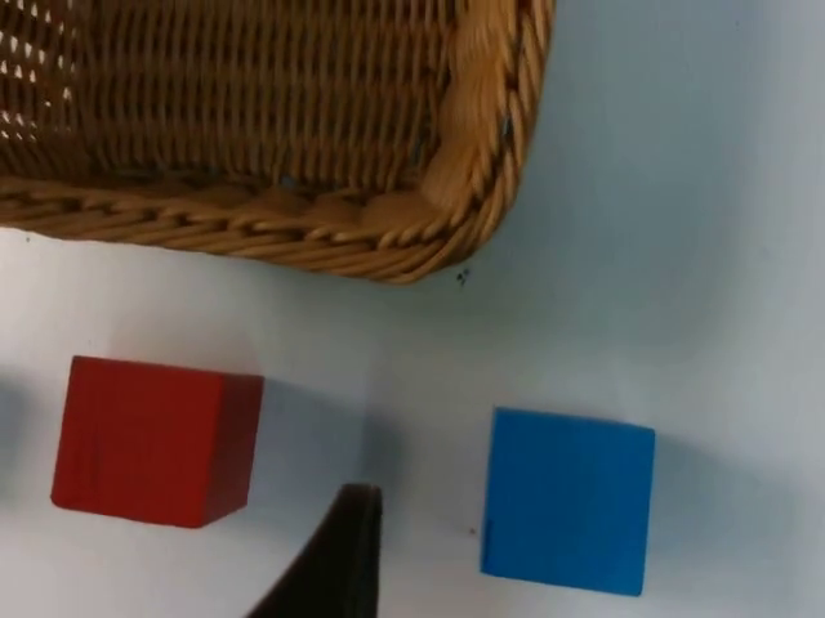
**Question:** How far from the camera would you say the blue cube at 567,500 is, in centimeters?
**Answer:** ~23.6 centimeters.

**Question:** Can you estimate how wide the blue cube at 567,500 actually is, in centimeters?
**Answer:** ~4.8 centimeters.

